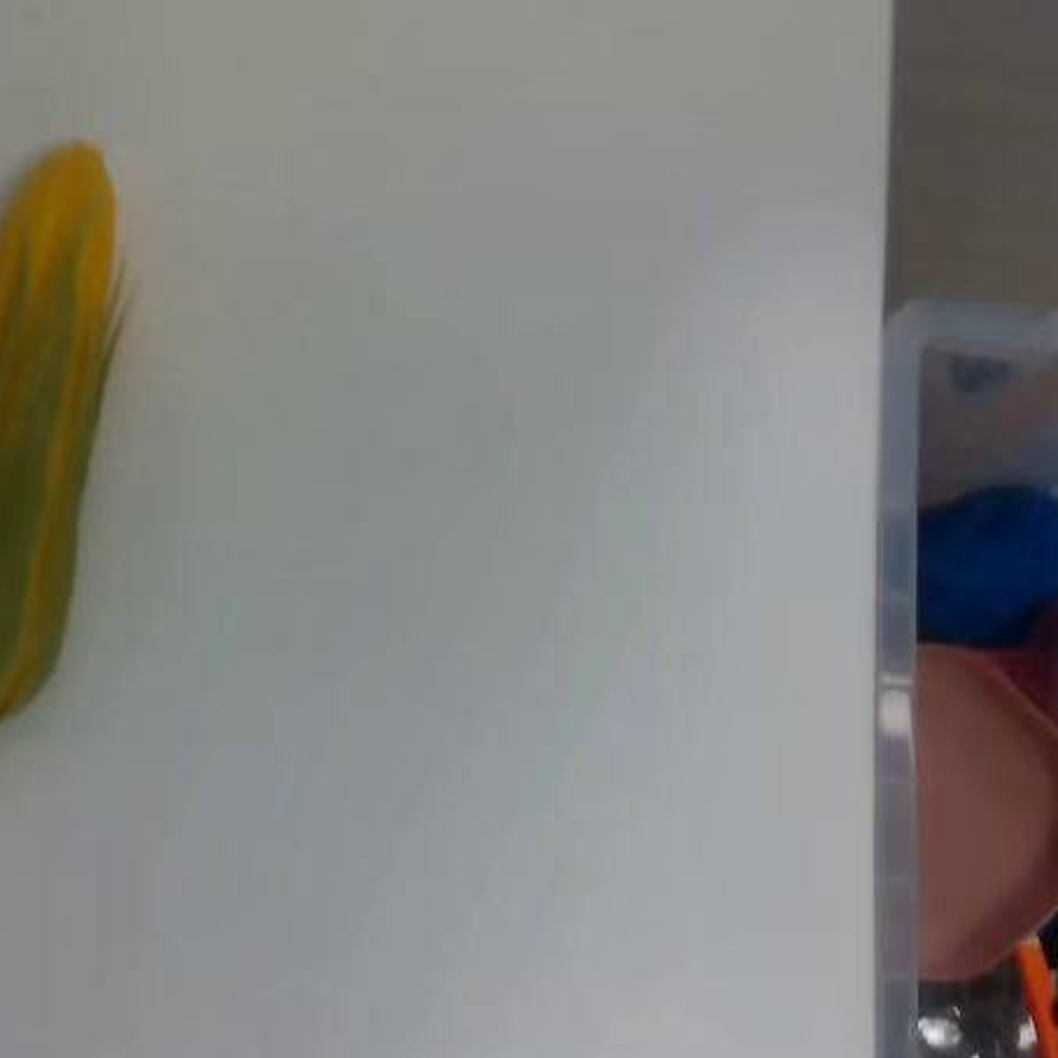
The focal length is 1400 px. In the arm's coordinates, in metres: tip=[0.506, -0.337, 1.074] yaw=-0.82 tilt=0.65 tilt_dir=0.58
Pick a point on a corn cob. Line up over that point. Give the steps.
Corn cob: at (5, 457)
Spot straight below the gripper: (336, 923)
Gap right in the image ≈ -0.102 m
Gap up in the image ≈ 0.137 m
Image right, in the arm's axes = (cos(yaw), sin(yaw)) = (cos(-0.82), sin(-0.82)) = (0.682, -0.731)
Image up, in the arm's axes = (-sin(yaw), cos(yaw)) = (0.731, 0.682)
Move = gap right × image right + gap up × image up = -0.102 × (0.682, -0.731) + 0.137 × (0.731, 0.682) = (0.031, 0.168) m
Target = tip + move = (0.506, -0.337) + (0.031, 0.168) = (0.537, -0.169) m
Length of the move = √(0.031² + 0.168²) = 0.171 m
Lined up before moving (within 0.02 m)? 0.171 ≥ 0.02, so no
